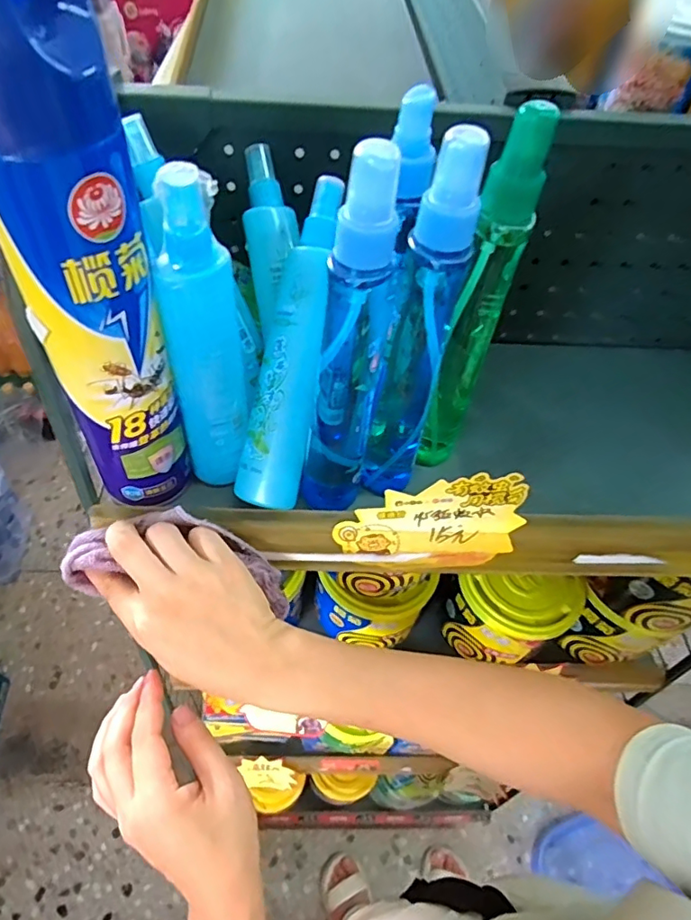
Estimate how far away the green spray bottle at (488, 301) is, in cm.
33.5
